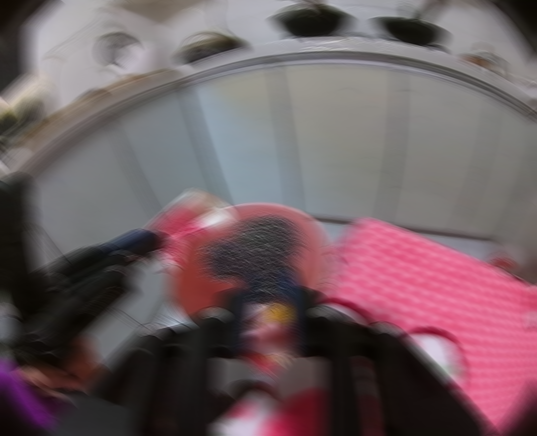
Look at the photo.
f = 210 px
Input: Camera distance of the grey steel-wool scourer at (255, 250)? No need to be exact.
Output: Roughly 5 inches.
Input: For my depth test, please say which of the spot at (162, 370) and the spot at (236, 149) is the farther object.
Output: Looks like the spot at (236, 149).
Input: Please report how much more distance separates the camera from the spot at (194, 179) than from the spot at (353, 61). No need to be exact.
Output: My estimate is 15 inches.
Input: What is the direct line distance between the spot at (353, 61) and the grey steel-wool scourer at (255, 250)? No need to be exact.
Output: 25 inches or so.
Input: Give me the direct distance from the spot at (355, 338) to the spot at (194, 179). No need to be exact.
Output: They're about 34 inches apart.
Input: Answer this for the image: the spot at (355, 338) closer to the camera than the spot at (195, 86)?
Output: Yes
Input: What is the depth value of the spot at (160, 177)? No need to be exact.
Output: The spot at (160, 177) sits about 26 inches away.
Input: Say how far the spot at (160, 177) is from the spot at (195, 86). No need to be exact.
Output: Estimated: 15 inches.
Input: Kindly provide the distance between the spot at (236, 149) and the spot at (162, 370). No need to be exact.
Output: About 33 inches apart.
